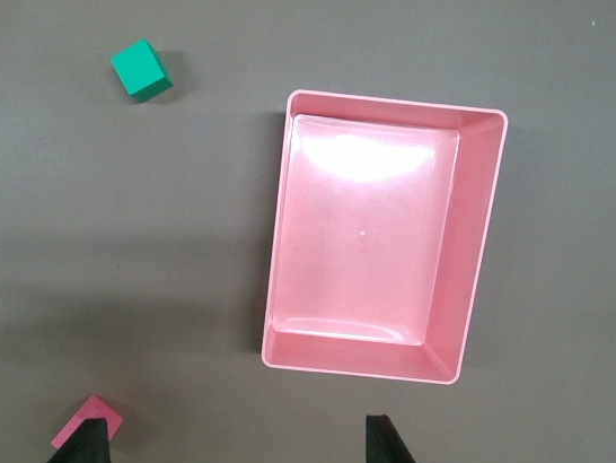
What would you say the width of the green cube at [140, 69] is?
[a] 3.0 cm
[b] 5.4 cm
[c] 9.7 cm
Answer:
[b] 5.4 cm
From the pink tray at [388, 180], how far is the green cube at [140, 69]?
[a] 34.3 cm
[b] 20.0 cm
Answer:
[a] 34.3 cm
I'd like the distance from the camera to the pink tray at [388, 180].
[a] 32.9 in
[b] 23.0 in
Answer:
[b] 23.0 in
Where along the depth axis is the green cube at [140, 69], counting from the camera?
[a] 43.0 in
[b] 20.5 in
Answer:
[b] 20.5 in
